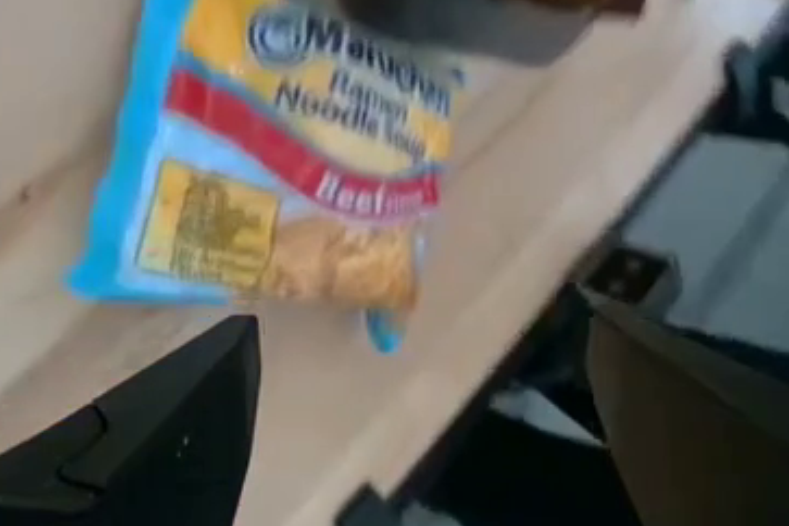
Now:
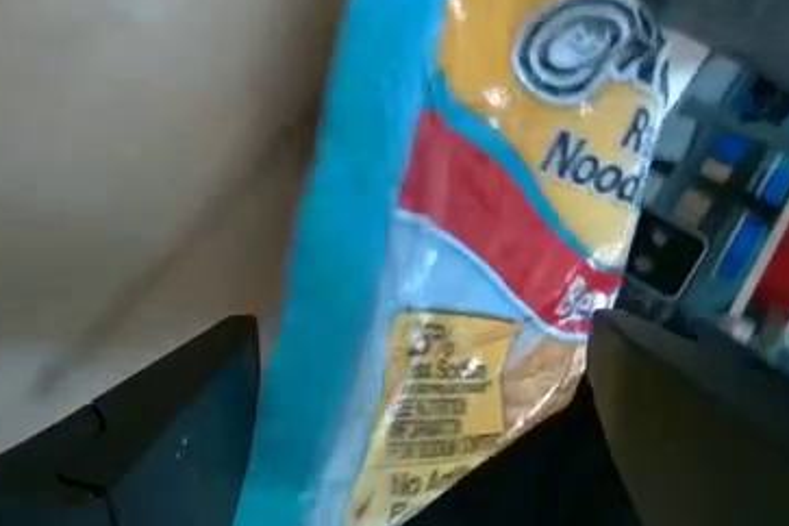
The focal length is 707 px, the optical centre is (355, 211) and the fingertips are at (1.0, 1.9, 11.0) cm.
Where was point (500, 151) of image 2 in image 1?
[244, 92]
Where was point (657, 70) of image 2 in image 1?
[343, 47]
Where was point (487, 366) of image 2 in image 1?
[260, 217]
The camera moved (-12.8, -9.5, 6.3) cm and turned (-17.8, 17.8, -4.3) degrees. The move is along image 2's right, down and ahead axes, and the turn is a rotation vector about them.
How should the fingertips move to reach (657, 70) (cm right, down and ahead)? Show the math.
Same point in image 1: (343, 47)
Lens distortion: small
With the camera's turn undone = (343, 47) rotated by (17.8, -17.8, 4.3) degrees = (120, -241)
Parallax in x = 120 - 657 = -537 px
Pixels from centre = 120 - 355 = -235 px
Depth = (focal length · move right - pixels from centre · move ahead) / parallax = (707 · (-12.8) - (-235) · 6.3) / (-537) = (-9049.6 - (-1480.5)) / (-537) = -7569.1 / (-537) = 14.1 cm
Right of the camera = (x - centre x) · depth / focal length = (657 - 355) · 14.1 / 707 = 6.0 cm
Down from the camera = (y - centre y) · depth / focal length = (70 - 211) · 14.1 / 707 = -2.8 cm
From the fingertips = (right, down, depth) - fingertips = (6.0, -2.8, 14.1) - (1.0, 1.9, 11.0) = (5.0, -4.7, 3.1) cm
Is that point where the fingertips would close? no
